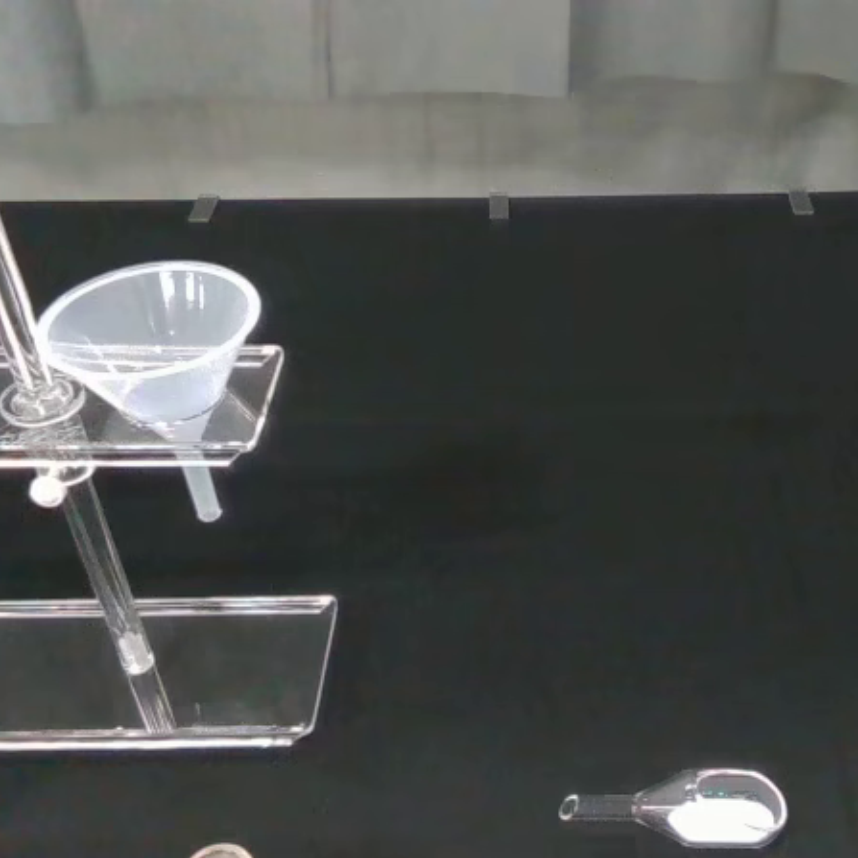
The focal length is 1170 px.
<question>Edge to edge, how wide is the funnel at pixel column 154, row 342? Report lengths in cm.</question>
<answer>7.7</answer>
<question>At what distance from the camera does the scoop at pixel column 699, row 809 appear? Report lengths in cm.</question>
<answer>56.0</answer>
